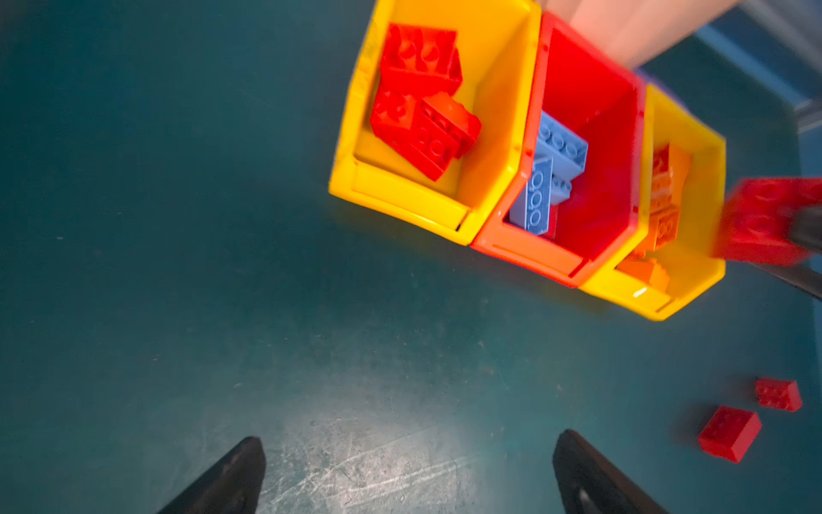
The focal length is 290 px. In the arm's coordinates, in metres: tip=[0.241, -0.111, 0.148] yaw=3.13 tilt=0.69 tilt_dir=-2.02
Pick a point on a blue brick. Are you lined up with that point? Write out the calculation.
Blue brick: at (561, 145)
Going straight down, the gripper lands at: (343, 374)
Error right in the image ≈ 0.181 m
Error up in the image ≈ 0.185 m
Image right, in the arm's axes = (cos(yaw), sin(yaw)) = (cos(3.13), sin(3.13)) = (-1.000, 0.012)
Image up, in the arm's axes = (-sin(yaw), cos(yaw)) = (-0.012, -1.000)
Move = error right × image right + error up × image up = 0.181 × (-1.000, 0.012) + 0.185 × (-0.012, -1.000) = (-0.183, -0.183) m
Goal = tip + move = (0.241, -0.111) + (-0.183, -0.183) = (0.058, -0.294) m
Distance to move = √((-0.183)² + (-0.183)²) = 0.259 m
Lined up (within 0.02 m)? 0.259 ≥ 0.02, so no
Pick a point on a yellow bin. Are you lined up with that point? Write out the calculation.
Yellow bin: at (375, 179)
Going straight down, the gripper lands at: (343, 374)
Error right in the image ≈ 0.011 m
Error up in the image ≈ 0.132 m
Image right, in the arm's axes = (cos(yaw), sin(yaw)) = (cos(3.13), sin(3.13)) = (-1.000, 0.012)
Image up, in the arm's axes = (-sin(yaw), cos(yaw)) = (-0.012, -1.000)
Move = error right × image right + error up × image up = 0.011 × (-1.000, 0.012) + 0.132 × (-0.012, -1.000) = (-0.013, -0.132) m
Goal = tip + move = (0.241, -0.111) + (-0.013, -0.132) = (0.228, -0.243) m
Distance to move = √((-0.013)² + (-0.132)²) = 0.133 m
Lined up (within 0.02 m)? 0.133 ≥ 0.02, so no
